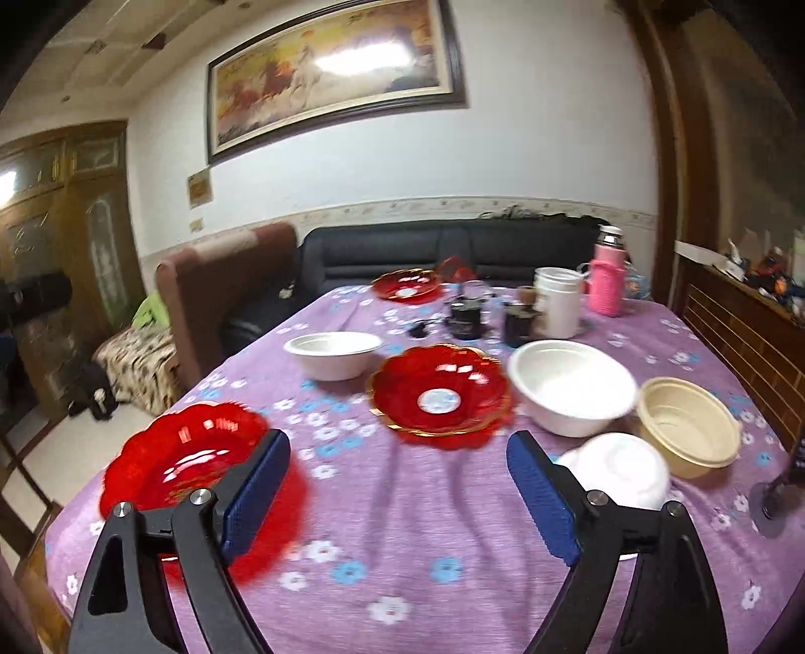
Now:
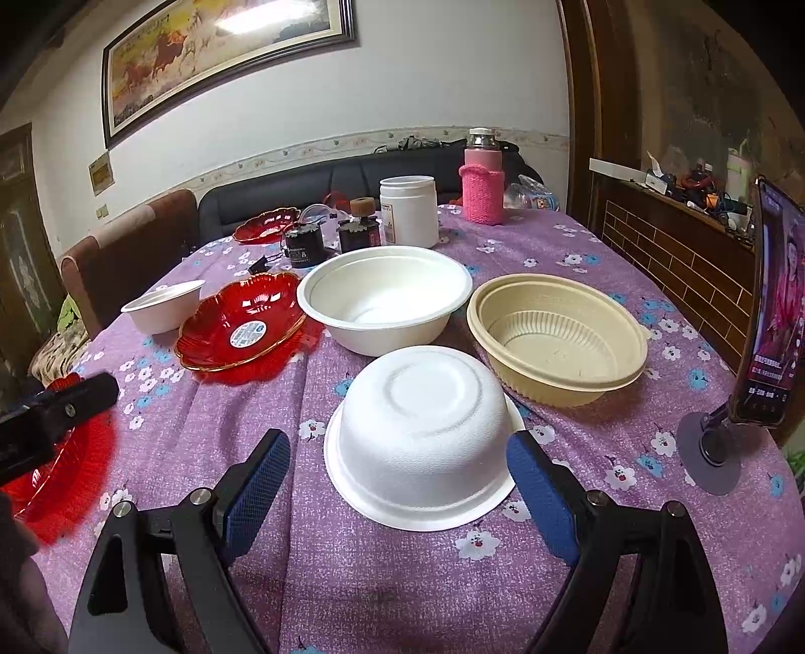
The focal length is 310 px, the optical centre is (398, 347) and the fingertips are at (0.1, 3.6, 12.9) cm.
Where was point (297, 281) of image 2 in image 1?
[482, 359]
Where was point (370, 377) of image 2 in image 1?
[597, 454]
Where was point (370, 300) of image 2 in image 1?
[551, 386]
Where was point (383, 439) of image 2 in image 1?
[617, 495]
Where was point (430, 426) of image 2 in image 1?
[640, 487]
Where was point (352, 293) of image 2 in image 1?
[539, 379]
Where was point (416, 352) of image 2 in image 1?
[619, 438]
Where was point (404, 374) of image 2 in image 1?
[620, 453]
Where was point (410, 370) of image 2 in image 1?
[623, 450]
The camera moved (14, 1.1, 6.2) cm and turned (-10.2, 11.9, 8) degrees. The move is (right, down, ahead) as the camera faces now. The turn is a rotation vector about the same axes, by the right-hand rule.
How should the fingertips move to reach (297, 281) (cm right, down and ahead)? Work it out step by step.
Same point in image 1: (482, 359)
Lens distortion: too large to triangulate
Depth by eye ≈ 33.2 cm
Right of the camera ≈ -11.4 cm
Down from the camera ≈ -7.4 cm
From the fingertips = (right, down, depth) − fingertips = (-11.4, -7.4, 33.2) − (0.1, 3.6, 12.9) = (-11.5, -11.0, 20.3) cm
Would the fingertips close on that exact spot? no
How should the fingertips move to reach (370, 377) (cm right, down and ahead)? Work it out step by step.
Same point in image 1: (597, 454)
Lens distortion: too large to triangulate
Depth by eye ≈ 18.1 cm
Right of the camera = (x − centre x) × depth / focal length = (370 − 398) × 18.1 / 310 = -1.6 cm
Down from the camera = (y − centre y) × depth / focal length = (377 − 347) × 18.1 / 310 = 1.8 cm
From the fingertips = (right, down, depth) − fingertips = (-1.6, 1.8, 18.1) − (0.1, 3.6, 12.9) = (-1.7, -1.8, 5.2) cm
Would the fingertips close on that exact spot? no
